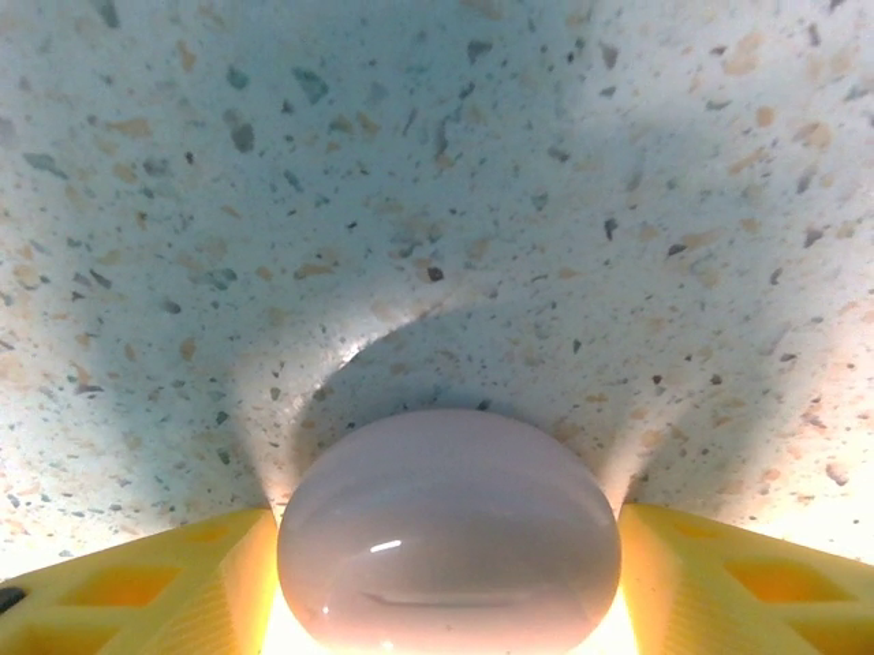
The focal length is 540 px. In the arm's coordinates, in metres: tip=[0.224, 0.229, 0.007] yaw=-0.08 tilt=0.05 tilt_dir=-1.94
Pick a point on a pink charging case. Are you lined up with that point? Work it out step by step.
Pink charging case: pixel (449, 532)
Going straight down, the gripper lands at: (446, 531)
Offset right in the picture ≈ 0.001 m
Offset up in the picture ≈ 0.018 m
Picture right, in the arm's axes = (cos(yaw), sin(yaw)) = (cos(-0.08), sin(-0.08)) = (0.997, -0.080)
Picture up, in the arm's axes = (-sin(yaw), cos(yaw)) = (0.080, 0.997)
Move = offset right × picture right + offset up × picture up = 0.001 × (0.997, -0.080) + 0.018 × (0.080, 0.997) = (0.002, 0.018) m
Goal = tip + move = (0.224, 0.229) + (0.002, 0.018) = (0.226, 0.247) m
Length of the move = √(0.002² + 0.018²) = 0.018 m
Lined up (within 0.02 m)? 0.018 < 0.02, so yes
